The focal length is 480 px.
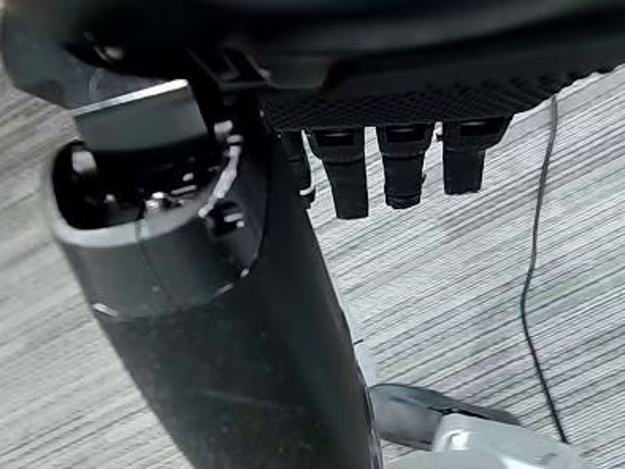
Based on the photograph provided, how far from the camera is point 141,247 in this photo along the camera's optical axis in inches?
2.50

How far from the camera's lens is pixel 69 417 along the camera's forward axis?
2.157 ft

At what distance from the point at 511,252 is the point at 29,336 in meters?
0.656

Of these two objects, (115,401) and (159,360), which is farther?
(115,401)

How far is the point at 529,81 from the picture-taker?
0.208 ft

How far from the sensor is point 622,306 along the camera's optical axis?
53.0cm

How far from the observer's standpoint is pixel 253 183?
0.068 metres

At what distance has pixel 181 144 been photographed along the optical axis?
6.6 centimetres

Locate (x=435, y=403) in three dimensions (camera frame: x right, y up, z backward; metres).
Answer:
(0.140, -0.192, -0.537)

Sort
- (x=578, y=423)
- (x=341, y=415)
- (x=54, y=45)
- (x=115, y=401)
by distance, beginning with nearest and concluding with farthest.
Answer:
(x=54, y=45)
(x=341, y=415)
(x=578, y=423)
(x=115, y=401)

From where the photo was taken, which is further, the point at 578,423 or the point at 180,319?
the point at 578,423

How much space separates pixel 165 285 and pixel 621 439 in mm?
606

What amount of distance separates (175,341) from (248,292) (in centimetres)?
1.3

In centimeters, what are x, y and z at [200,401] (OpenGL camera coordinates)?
(-1.8, -2.8, -8.0)

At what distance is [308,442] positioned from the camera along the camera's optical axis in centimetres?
9.0

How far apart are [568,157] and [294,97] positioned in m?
0.599

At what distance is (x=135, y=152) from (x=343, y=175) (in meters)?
0.090

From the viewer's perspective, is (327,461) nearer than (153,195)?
No

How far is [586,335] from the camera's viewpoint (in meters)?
0.534

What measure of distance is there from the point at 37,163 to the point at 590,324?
77.8cm

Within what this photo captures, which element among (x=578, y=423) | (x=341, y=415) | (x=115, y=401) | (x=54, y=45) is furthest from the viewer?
(x=115, y=401)

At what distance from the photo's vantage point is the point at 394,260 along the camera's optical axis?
60.0 cm

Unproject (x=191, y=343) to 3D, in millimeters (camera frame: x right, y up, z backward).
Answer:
(-18, -16, -73)
